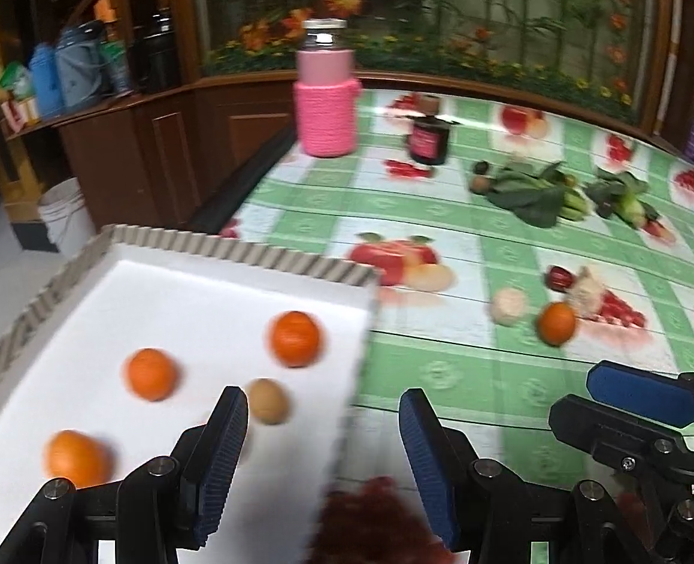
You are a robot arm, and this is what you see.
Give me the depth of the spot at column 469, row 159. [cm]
about 49.5 centimeters
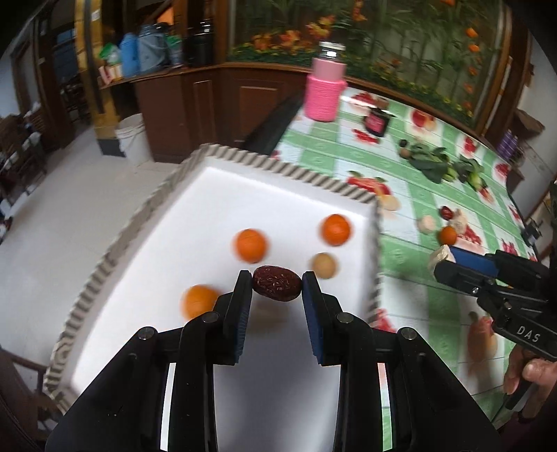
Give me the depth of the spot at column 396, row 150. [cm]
about 40.0 centimeters
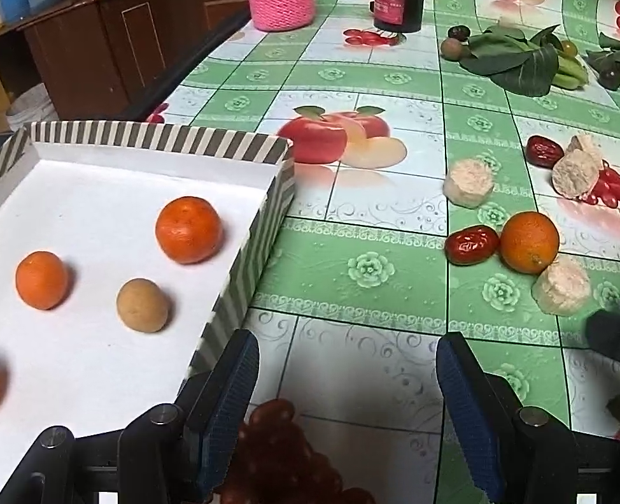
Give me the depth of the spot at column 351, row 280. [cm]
about 19.1 centimeters
